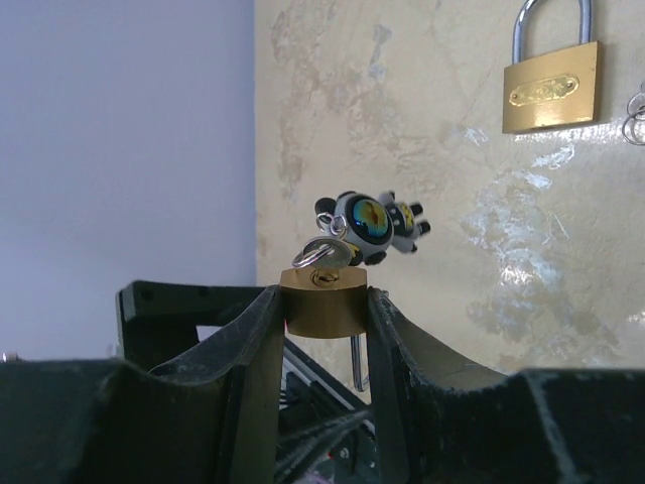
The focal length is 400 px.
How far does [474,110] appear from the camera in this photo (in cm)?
34.6

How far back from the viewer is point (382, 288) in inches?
18.80

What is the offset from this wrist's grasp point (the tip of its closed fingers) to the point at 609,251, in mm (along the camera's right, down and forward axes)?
(193, -16, 120)

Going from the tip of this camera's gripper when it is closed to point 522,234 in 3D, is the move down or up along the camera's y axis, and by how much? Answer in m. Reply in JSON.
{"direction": "up", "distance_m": 0.029}

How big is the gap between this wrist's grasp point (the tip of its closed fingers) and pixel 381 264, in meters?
0.332

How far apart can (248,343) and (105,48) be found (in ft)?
2.312

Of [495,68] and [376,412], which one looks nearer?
[376,412]

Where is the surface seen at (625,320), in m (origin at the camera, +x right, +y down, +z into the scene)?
(0.200, 0.049, 0.265)

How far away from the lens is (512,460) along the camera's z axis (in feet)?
0.129

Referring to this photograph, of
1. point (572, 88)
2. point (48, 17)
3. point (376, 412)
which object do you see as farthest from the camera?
point (48, 17)

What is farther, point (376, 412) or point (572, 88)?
point (572, 88)

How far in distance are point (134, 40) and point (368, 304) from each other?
0.688 m

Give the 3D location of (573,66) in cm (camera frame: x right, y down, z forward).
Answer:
(16.2, -12.1, 26.1)

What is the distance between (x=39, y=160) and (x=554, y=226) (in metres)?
0.695

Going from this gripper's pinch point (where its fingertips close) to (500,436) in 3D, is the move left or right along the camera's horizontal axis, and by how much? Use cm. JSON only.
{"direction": "right", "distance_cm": 2.0}

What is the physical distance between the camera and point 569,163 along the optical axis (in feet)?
0.934

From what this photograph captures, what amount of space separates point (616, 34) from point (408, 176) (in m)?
0.206

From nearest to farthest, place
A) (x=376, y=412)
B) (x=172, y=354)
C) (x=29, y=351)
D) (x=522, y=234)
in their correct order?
1. (x=376, y=412)
2. (x=172, y=354)
3. (x=522, y=234)
4. (x=29, y=351)

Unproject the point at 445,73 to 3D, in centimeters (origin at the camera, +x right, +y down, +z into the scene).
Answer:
(10.8, -16.3, 36.7)

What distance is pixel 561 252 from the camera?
0.296m

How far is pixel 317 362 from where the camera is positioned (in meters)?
0.630

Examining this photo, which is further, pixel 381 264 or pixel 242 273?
pixel 242 273

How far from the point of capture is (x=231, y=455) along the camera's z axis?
6.7 cm

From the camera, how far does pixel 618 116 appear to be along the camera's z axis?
256 millimetres

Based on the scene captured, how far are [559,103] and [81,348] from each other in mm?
776

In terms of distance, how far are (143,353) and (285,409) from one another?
17.10 inches

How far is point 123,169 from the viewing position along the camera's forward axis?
66.3 cm
